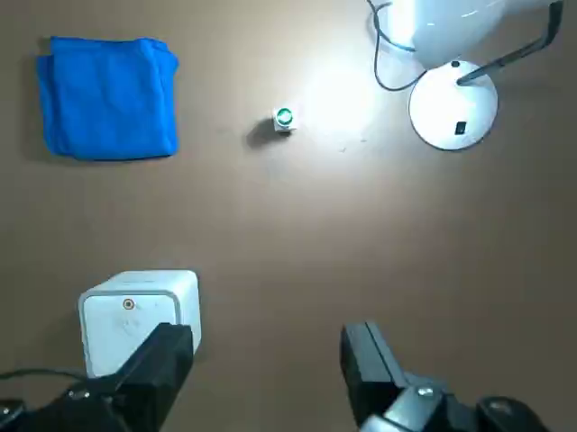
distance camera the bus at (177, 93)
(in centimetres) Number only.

no bus visible

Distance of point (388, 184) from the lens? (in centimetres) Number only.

58.7

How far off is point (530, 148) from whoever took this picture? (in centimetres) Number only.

57.5

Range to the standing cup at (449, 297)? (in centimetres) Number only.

not found

